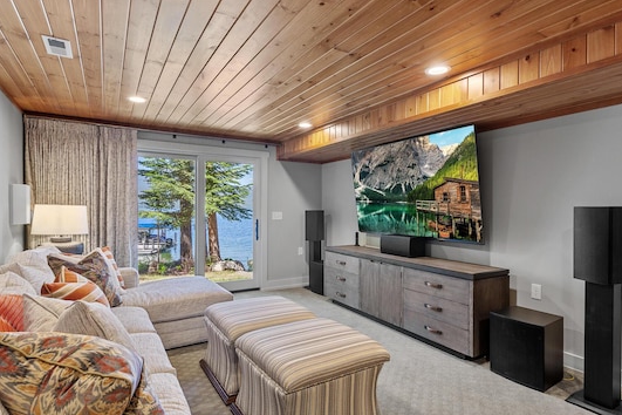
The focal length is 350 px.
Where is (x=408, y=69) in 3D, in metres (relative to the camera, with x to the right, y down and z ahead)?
(0.69, -0.97, 2.46)

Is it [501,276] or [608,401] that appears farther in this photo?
[501,276]

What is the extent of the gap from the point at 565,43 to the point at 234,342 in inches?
105

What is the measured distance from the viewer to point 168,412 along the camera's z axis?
4.69ft

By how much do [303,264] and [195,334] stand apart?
2749mm

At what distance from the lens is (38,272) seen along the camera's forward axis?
8.48ft

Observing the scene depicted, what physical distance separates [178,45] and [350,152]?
3048 mm

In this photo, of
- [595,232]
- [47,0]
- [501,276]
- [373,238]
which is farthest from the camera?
[373,238]

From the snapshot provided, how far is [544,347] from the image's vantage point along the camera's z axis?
2414mm

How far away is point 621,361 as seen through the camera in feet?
7.63

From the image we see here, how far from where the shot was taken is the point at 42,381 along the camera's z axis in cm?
105

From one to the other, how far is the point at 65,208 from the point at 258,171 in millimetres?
2550

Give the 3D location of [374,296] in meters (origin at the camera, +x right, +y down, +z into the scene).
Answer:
(0.73, 1.01, 4.00)

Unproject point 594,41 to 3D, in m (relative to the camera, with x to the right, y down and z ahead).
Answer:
(1.52, -0.89, 1.80)

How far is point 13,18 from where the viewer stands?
6.43 ft

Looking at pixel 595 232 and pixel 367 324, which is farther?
pixel 367 324

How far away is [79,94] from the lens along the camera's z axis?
3.35 meters

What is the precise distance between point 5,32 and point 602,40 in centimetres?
331

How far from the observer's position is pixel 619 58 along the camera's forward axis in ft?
5.64

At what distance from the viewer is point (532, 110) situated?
2713 mm

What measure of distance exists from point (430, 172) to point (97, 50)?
2947 mm

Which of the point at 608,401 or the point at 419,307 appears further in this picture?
the point at 419,307

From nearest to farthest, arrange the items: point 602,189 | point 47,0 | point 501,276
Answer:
point 47,0, point 602,189, point 501,276
